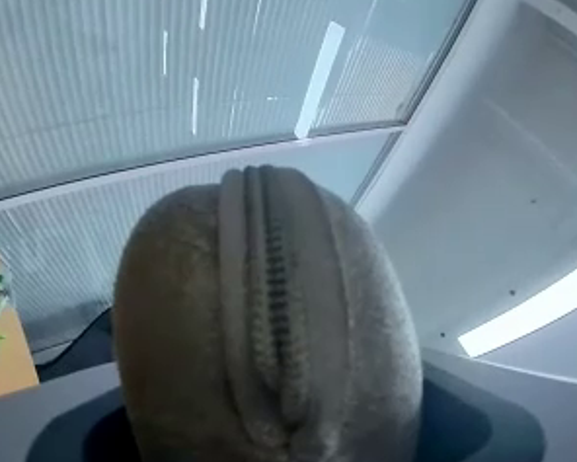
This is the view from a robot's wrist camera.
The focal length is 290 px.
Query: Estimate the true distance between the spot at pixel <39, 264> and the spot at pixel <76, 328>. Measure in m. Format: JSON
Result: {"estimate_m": 0.64}
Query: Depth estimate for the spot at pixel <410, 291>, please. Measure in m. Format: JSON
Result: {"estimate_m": 3.16}
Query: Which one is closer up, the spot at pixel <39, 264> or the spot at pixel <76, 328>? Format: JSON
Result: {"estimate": "spot at pixel <39, 264>"}
